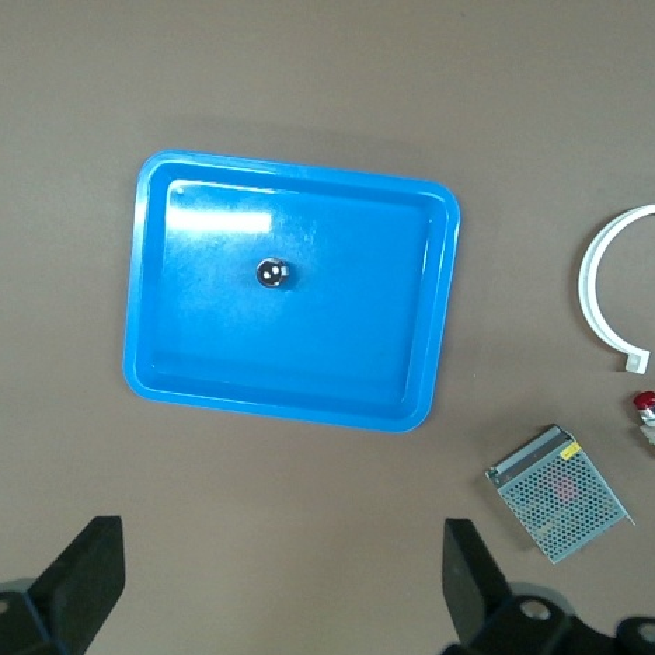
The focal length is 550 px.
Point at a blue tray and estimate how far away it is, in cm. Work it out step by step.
Location: (323, 333)
Opposite edges: (131, 271), (445, 310)
Span in the image = sqrt((445 - 131)^2 + (310 - 271)^2) = 316 px
Real span ≈ 33.5 cm
Distance = focal length * real span / span in the image = 550 * 33.5 / 316 = 58.3 cm
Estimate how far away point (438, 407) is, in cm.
61.2
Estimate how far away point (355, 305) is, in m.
0.597
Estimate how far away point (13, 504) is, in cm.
63.9
